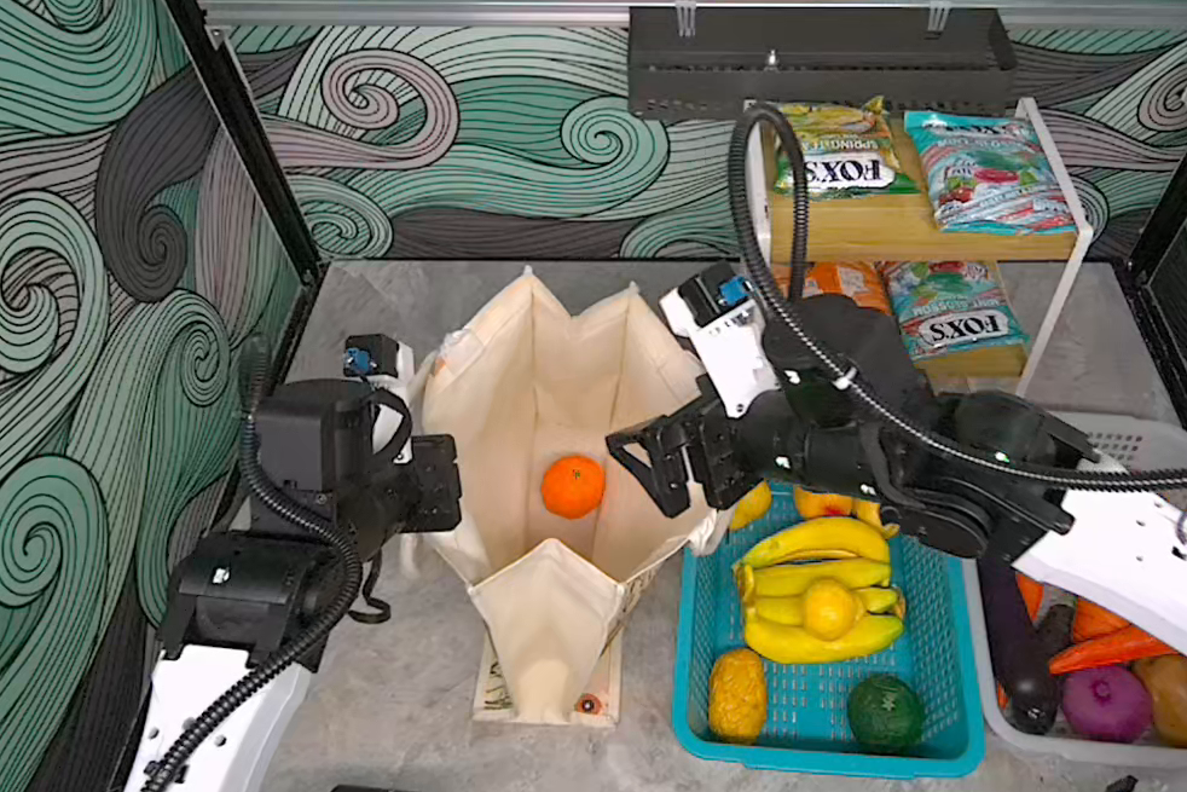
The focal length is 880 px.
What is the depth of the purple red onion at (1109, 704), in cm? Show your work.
Physical size ≈ 8.2 cm
Endpoints: (1066, 713), (1152, 696)
Size in pixels = √((1152 − 1066)² + (713 − 696)²) = 88 px
Distance from the camera = focal length × physical size ÷ size in pixels = 880 × 8.2 ÷ 88 = 82.0 cm
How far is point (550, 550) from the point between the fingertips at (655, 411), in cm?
13.2
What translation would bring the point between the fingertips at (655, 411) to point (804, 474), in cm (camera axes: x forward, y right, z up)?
-12.4, 9.3, -2.7
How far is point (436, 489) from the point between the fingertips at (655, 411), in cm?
16.8
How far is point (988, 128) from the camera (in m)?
0.853
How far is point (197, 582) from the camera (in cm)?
46.7
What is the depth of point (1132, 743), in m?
0.792
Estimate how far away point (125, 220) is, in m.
0.881
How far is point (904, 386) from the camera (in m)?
0.469
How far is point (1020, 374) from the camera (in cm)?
90.8
